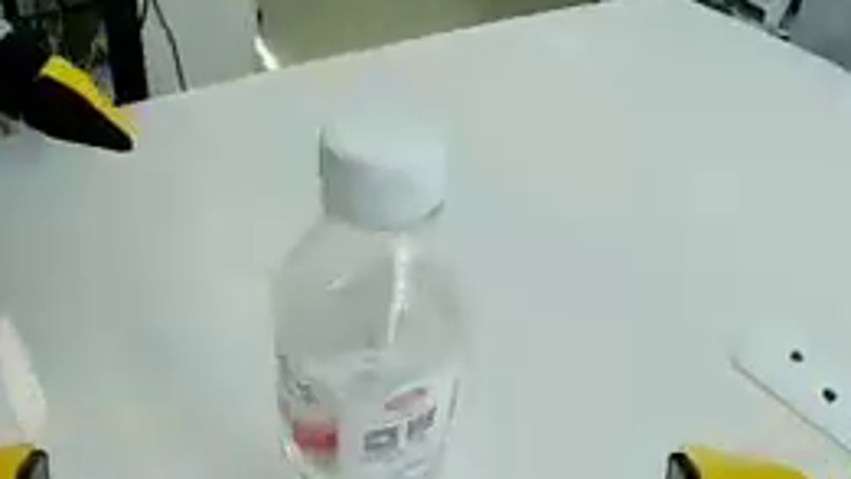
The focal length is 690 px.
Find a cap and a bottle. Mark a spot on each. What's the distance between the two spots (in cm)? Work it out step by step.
Cap: pixel (383, 164), depth ≈ 16.2 cm
Bottle: pixel (366, 288), depth ≈ 17.6 cm
Difference in the image plane ≈ 3.3 cm
Depth difference = 17.6 - 16.2 = 1.4 cm
Distance = √(difference in the image plane² + depth difference²) = √(3.3² + 1.4²) = 3.6 cm
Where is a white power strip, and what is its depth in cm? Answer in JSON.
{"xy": [810, 386], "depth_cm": 30.0}
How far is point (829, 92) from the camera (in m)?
0.653
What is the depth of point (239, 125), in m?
0.532
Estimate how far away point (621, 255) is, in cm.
40.3
